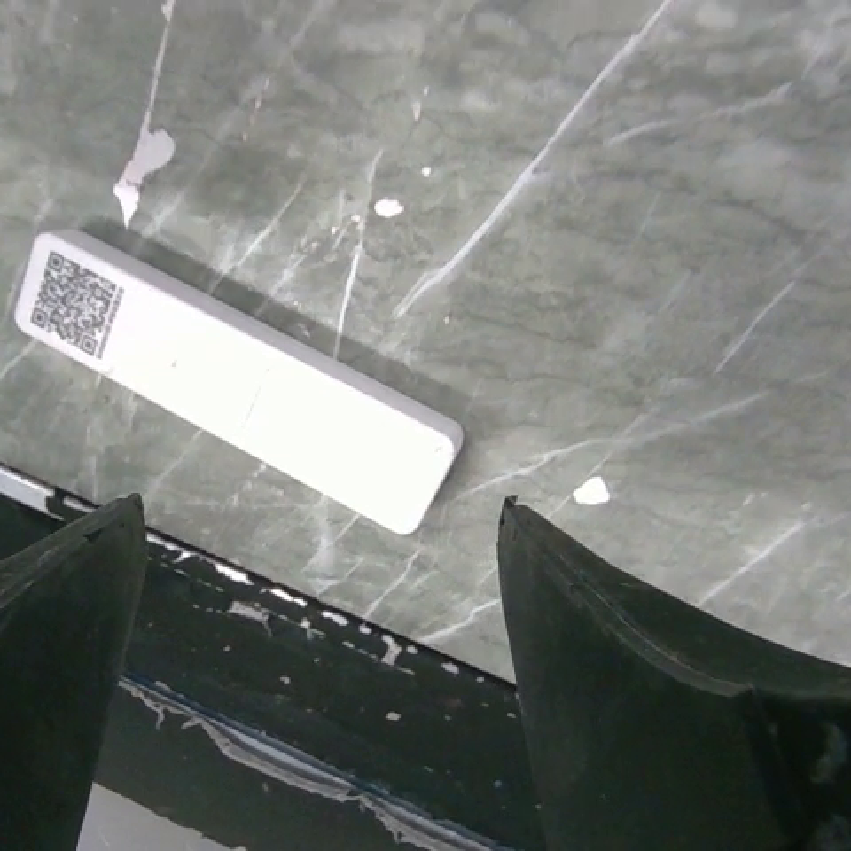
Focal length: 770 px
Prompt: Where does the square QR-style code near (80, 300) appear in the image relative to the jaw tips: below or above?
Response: Above

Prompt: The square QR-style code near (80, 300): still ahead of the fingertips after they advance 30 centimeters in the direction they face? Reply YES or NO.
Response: NO

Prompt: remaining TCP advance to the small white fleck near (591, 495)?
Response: ~53 millimeters

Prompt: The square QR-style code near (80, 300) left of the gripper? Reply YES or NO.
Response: YES

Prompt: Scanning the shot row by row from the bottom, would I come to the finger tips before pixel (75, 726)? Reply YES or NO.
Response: NO

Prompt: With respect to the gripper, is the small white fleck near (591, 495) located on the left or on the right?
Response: Right

